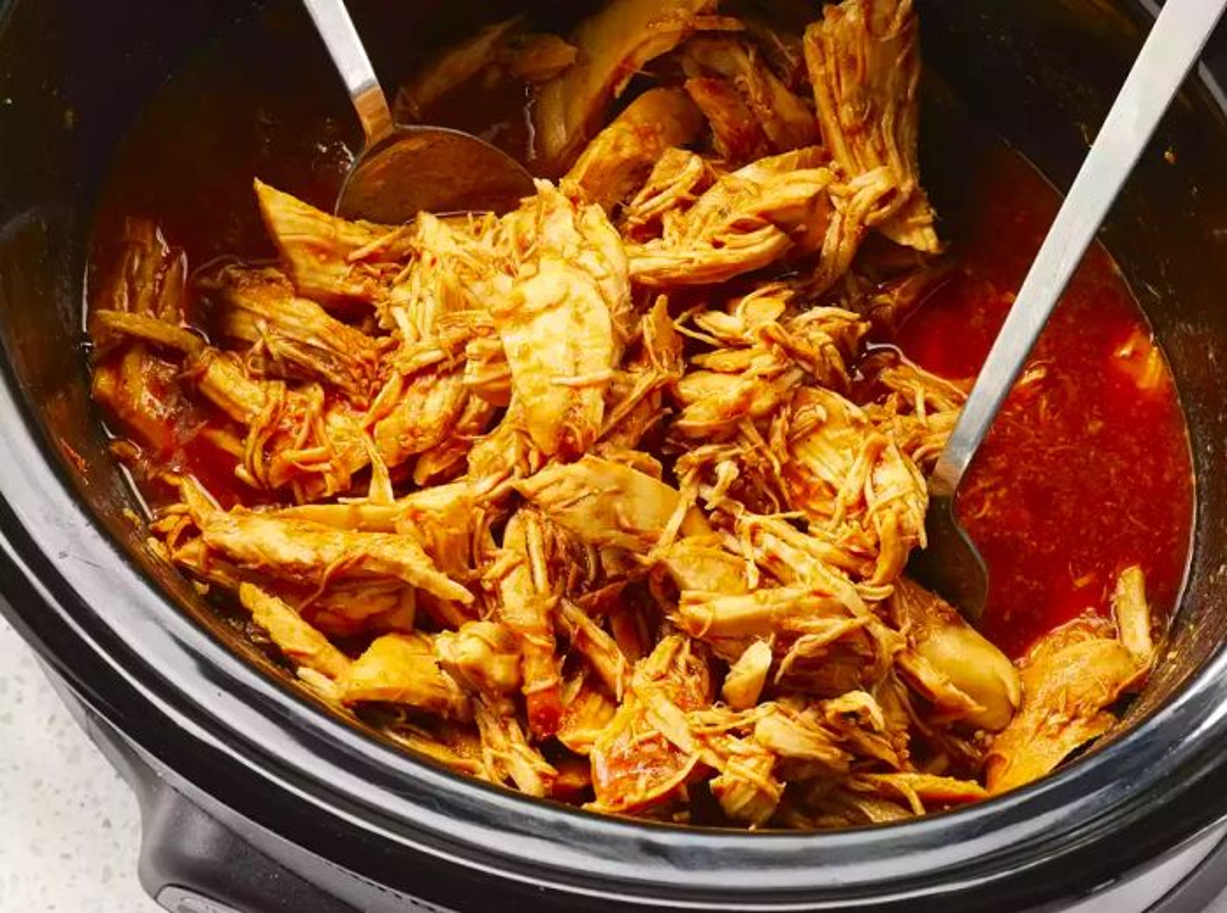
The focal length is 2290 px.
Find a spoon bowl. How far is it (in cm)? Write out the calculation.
Pixel: (432, 177)
Edges: (342, 186), (526, 172)
Apparent size = √((526 - 342)² + (186 - 172)²) = 185 px
Physical size ≈ 5.1 cm
Depth = focal length · physical size / apparent size = 2290 · 5.1 / 185 = 63.1 cm
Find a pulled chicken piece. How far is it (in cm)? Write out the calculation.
Pixel: (1073, 687)
Edges: (992, 791), (1145, 591)
Apparent size = √((1145 - 992)² + (791 - 591)²) = 252 px
Physical size ≈ 6.0 cm
Depth = focal length · physical size / apparent size = 2290 · 6.0 / 252 = 54.5 cm
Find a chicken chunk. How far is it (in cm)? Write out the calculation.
Pixel: (314, 547)
Edges: (195, 519), (472, 596)
Apparent size = √((472 - 195)² + (596 - 519)²) = 288 px
Physical size ≈ 6.8 cm
Depth = focal length · physical size / apparent size = 2290 · 6.8 / 288 = 54.1 cm
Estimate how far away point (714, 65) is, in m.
0.630
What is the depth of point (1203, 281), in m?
0.585
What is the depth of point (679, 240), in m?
0.597
